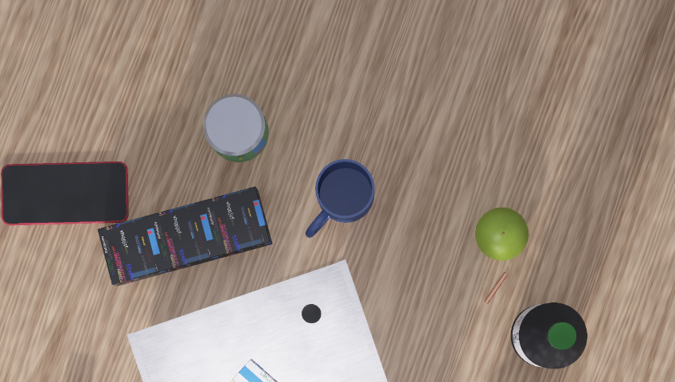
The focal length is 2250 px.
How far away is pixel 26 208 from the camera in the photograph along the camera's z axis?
2.766m

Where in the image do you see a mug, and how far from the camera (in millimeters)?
[342,193], 2766 millimeters

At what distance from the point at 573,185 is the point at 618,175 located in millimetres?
57

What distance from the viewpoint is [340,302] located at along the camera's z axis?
251.2cm

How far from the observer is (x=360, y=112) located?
277.6 centimetres

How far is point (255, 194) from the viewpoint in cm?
270.2

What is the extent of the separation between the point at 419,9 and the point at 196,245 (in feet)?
1.330

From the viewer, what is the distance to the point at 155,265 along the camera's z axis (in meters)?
2.699

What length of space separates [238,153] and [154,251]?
159 mm

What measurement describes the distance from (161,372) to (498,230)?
0.463 m

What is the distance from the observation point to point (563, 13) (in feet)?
9.123

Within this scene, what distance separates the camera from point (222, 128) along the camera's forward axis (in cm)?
266.7

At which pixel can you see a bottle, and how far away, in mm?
[549, 335], 2456 mm

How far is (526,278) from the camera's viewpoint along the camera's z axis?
276.1 centimetres

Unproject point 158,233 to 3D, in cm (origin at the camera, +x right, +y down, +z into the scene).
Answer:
(-21.4, 5.1, 270.1)

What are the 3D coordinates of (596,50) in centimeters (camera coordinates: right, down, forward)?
(32.0, -17.3, 277.7)
